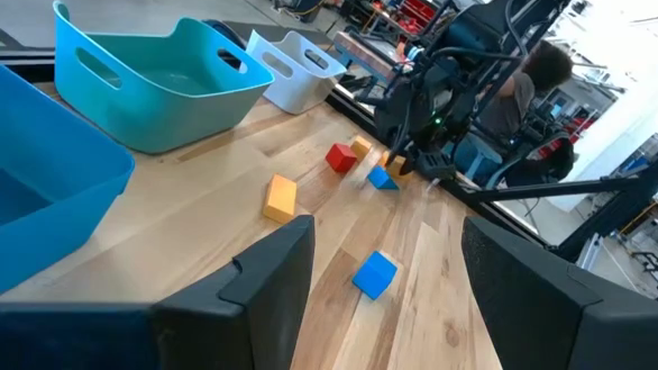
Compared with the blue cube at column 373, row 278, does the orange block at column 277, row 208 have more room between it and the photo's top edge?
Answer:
no
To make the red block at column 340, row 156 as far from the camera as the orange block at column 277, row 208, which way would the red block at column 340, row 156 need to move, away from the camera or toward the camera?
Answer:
toward the camera
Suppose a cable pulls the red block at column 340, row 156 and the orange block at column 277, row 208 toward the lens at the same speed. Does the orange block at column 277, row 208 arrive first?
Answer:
yes
